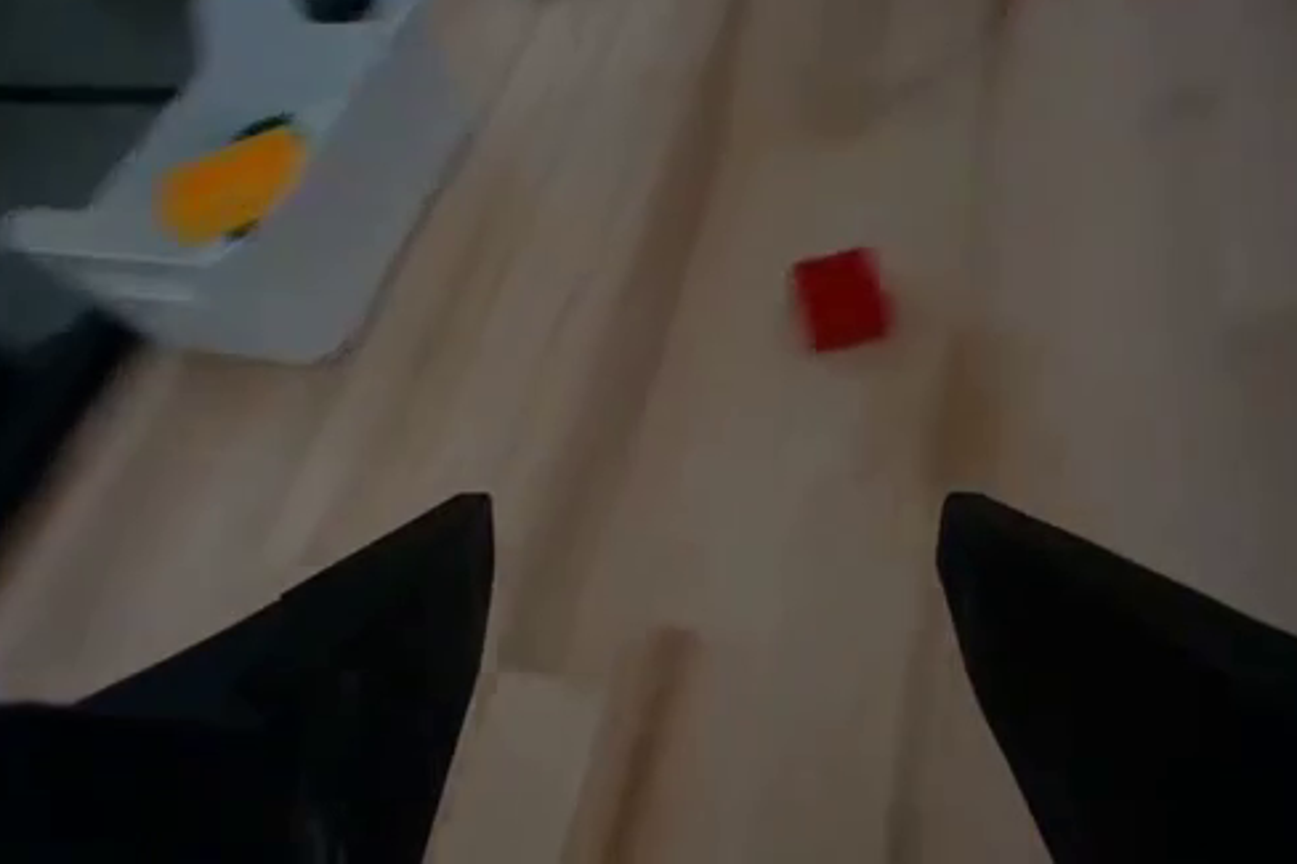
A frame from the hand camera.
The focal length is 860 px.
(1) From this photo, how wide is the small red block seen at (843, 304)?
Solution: 3.1cm
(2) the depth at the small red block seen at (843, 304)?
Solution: 32.8cm
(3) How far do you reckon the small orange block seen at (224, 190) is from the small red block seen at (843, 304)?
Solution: 28.3cm
